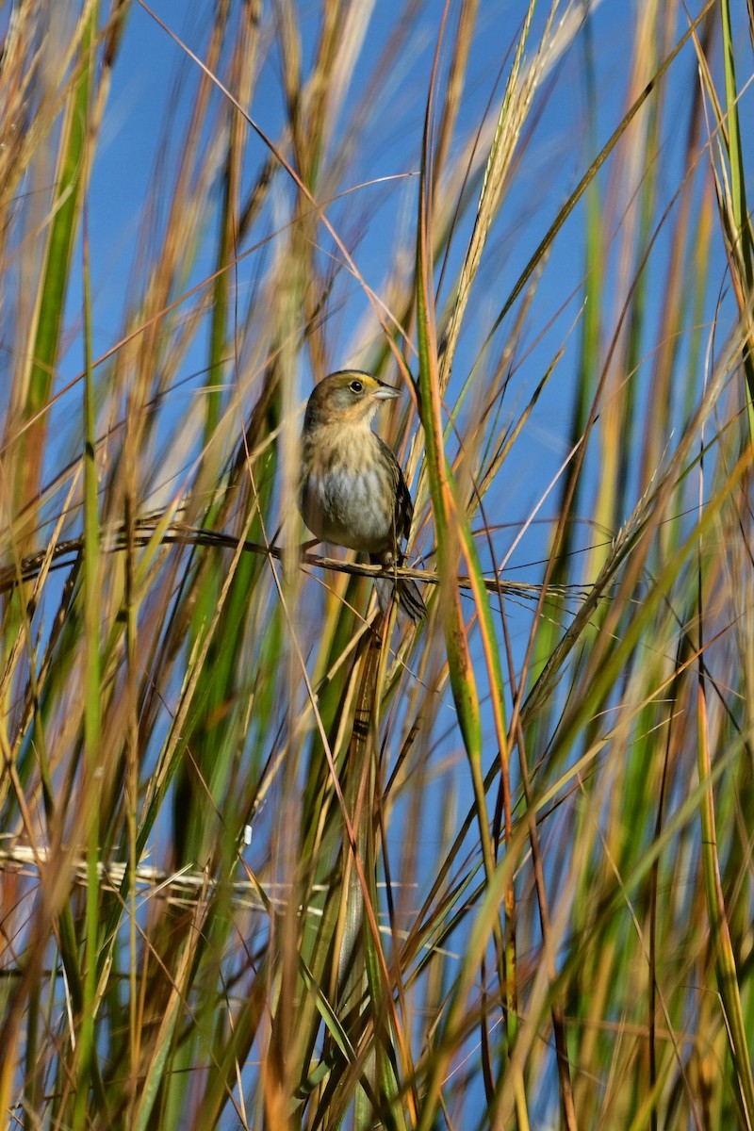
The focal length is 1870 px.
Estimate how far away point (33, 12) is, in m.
0.589
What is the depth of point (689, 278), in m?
0.600
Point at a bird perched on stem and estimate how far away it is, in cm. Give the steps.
Location: (356, 480)
Endpoints: (329, 375), (413, 620)
Span in the image = sqrt((413 - 329)^2 + (620 - 375)^2) = 259 px
Actual span: about 11.3 cm
Depth = focal length * actual span / span in the image = 1870 * 11.3 / 259 = 81.6 cm
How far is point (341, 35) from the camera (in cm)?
59.7
